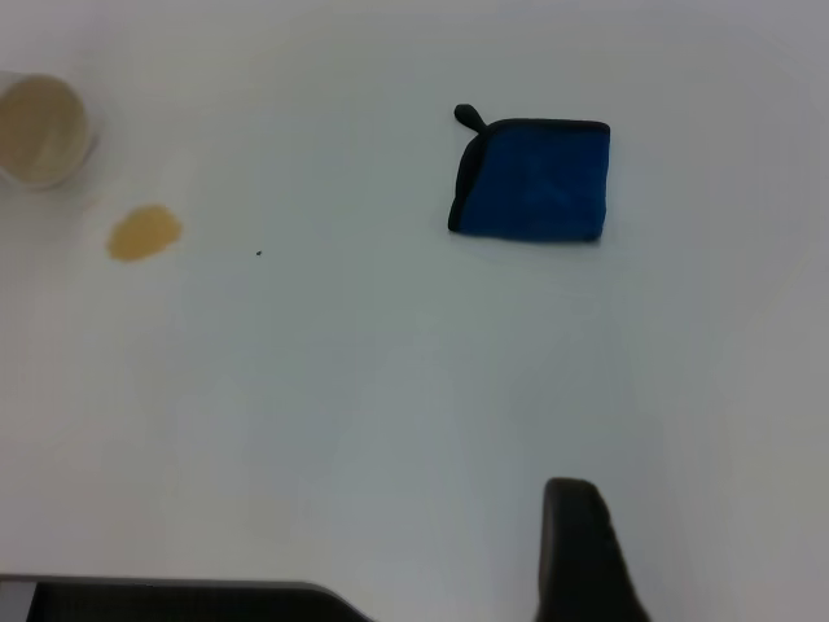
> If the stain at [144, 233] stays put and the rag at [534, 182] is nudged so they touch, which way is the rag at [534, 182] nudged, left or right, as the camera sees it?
Left
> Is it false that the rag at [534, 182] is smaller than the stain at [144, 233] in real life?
Yes
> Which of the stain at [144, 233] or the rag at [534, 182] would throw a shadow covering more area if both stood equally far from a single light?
The rag
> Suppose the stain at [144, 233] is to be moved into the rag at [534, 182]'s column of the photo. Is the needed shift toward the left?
No
